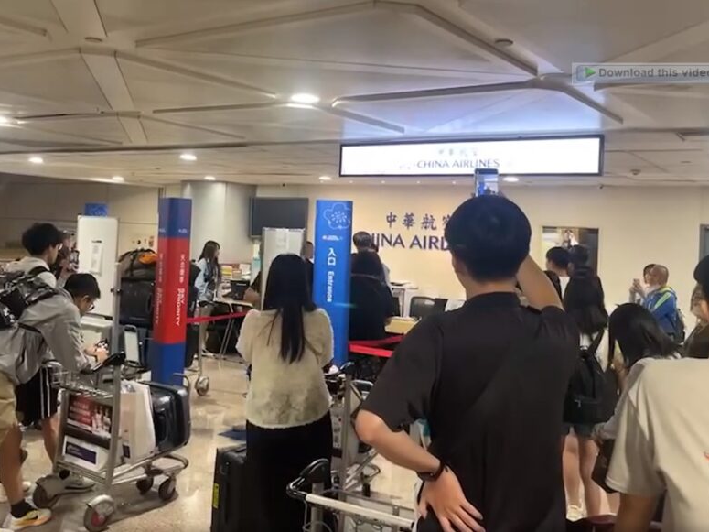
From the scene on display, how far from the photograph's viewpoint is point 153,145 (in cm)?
689

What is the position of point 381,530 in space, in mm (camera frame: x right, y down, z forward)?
(104, 1047, 2701)

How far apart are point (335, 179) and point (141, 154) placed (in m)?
3.73

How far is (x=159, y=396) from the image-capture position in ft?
13.1

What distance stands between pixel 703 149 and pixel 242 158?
15.3 feet

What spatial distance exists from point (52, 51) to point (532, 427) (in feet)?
9.41

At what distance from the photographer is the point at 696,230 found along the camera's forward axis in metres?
8.88

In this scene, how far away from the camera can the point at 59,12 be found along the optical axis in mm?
2586

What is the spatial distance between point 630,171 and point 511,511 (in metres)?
6.59

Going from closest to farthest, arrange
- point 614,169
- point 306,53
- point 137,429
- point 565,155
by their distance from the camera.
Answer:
point 306,53 → point 137,429 → point 565,155 → point 614,169

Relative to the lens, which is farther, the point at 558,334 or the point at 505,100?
the point at 505,100

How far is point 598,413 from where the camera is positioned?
11.5 ft

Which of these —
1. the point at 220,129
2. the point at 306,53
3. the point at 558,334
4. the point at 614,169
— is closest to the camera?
the point at 558,334

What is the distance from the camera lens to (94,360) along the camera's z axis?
395 centimetres

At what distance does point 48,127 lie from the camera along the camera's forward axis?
591 cm

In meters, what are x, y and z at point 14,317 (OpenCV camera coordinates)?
(-1.64, 0.25, 3.20)

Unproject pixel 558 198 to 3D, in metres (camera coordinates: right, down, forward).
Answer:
(2.89, -0.96, 9.83)

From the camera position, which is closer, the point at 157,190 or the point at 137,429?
the point at 137,429

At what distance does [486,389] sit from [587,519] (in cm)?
57

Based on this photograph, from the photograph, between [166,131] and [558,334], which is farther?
[166,131]

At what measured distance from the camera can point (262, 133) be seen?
569 centimetres

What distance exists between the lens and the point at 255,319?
9.82 ft

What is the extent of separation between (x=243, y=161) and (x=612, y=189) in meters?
5.01
